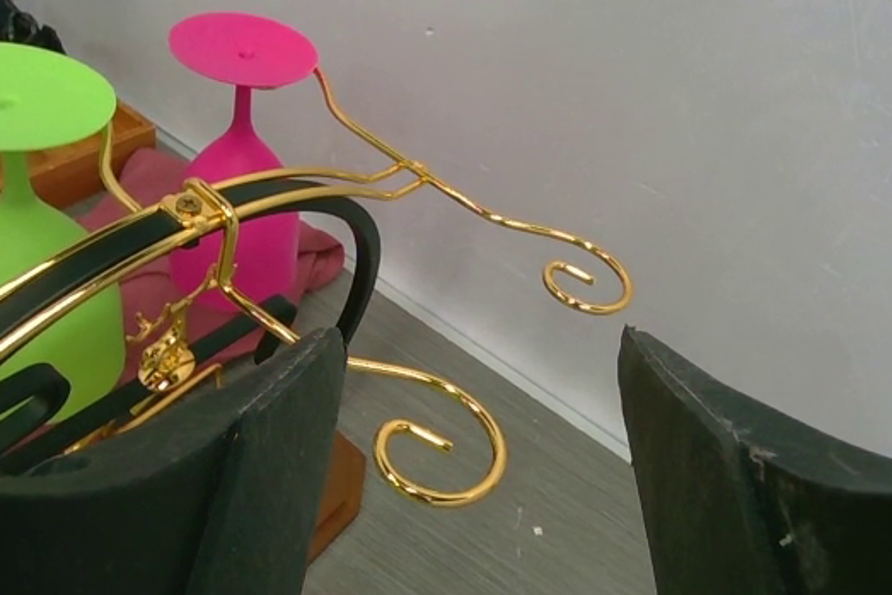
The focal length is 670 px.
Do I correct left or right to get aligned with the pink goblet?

Left

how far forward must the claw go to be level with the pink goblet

Around 9.2 inches

